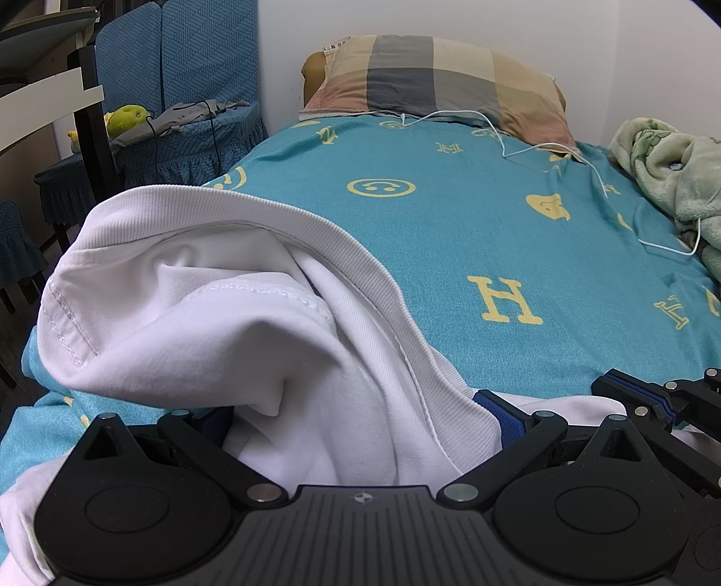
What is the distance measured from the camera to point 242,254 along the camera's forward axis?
0.362ft

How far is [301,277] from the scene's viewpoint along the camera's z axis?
0.116m

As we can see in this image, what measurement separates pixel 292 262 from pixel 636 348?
235mm

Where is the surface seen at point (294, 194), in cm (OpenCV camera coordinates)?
(-7.4, -12.7, 33.4)

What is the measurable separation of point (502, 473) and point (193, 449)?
0.238 ft

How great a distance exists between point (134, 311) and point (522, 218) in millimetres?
341

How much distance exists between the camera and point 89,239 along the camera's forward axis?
0.266 feet

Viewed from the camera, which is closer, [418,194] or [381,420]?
[381,420]

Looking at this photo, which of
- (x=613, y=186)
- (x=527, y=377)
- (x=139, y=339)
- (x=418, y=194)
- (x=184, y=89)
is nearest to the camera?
(x=139, y=339)

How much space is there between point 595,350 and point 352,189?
277 mm

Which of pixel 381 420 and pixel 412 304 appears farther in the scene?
pixel 412 304

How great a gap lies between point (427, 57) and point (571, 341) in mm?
868

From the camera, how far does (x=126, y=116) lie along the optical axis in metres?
0.666

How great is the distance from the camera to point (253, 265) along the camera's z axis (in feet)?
0.369

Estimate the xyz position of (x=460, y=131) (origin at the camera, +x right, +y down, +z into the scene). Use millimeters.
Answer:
(197, -380, 603)

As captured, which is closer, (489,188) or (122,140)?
(489,188)

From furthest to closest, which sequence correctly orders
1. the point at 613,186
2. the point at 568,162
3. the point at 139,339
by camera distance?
the point at 568,162 → the point at 613,186 → the point at 139,339

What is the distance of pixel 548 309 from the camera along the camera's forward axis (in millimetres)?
209

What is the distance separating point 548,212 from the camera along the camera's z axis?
0.335 meters

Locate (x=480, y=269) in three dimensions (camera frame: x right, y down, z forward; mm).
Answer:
(86, -34, 239)

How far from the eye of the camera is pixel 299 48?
2.781 ft

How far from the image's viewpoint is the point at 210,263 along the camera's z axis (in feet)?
0.348

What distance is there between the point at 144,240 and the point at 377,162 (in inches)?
15.11
